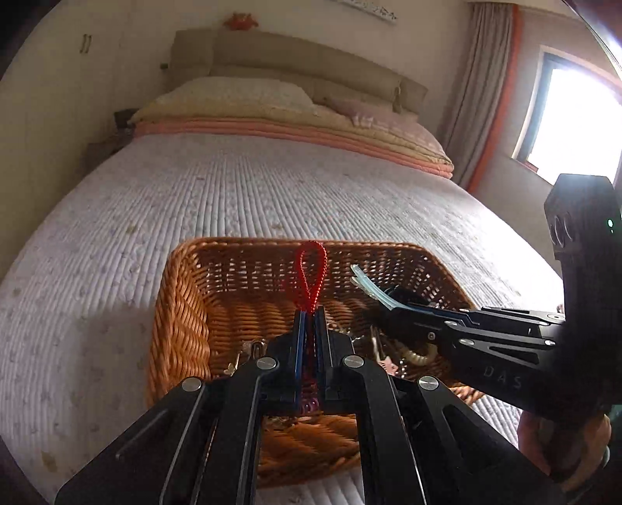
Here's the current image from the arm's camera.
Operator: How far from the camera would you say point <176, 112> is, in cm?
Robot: 71.3
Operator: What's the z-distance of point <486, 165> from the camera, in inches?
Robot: 58.0
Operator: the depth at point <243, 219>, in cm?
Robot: 35.4
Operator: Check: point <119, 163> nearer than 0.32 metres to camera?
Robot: No
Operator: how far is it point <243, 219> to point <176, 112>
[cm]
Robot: 76.4
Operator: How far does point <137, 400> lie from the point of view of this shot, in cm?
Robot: 12.3
